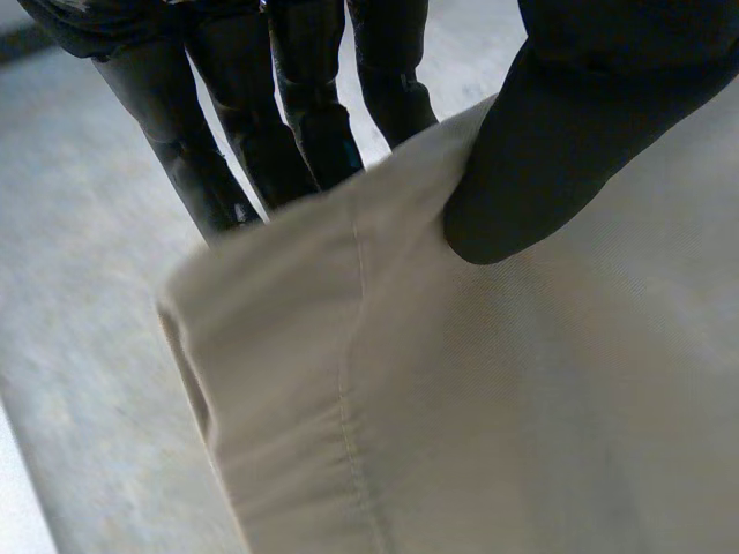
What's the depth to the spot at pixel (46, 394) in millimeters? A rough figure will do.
765 mm from the camera.
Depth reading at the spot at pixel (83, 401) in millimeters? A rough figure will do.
764 mm or so.
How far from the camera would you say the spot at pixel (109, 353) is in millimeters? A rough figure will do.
Roughly 790 mm from the viewpoint.
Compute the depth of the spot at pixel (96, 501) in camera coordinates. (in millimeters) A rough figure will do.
It's 716 mm away.
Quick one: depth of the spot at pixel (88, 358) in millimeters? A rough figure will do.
That's 787 mm.
